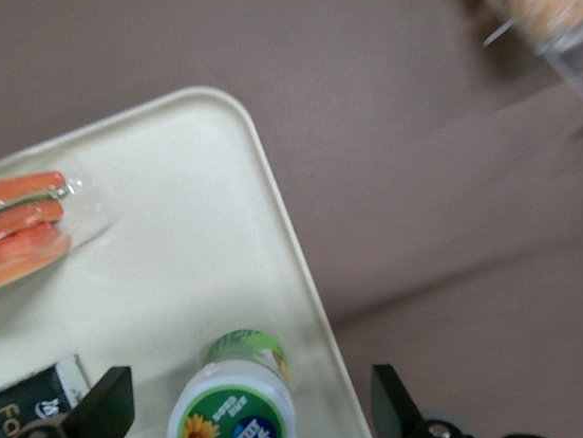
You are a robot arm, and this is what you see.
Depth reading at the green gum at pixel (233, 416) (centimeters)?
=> Depth: 16.6 centimeters.
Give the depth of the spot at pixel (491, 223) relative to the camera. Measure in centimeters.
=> The depth is 25.7 centimeters.
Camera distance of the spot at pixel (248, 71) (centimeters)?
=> About 25.4 centimeters from the camera.
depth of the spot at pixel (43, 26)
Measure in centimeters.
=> That's 25.1 centimeters.
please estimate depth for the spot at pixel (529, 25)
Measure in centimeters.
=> Roughly 21.3 centimeters from the viewpoint.
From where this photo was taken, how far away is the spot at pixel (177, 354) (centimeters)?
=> The spot at pixel (177, 354) sits about 24.8 centimeters away.
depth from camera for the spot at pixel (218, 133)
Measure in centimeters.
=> I'd estimate 25.1 centimeters.
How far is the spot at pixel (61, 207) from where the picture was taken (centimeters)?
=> About 24.3 centimeters.
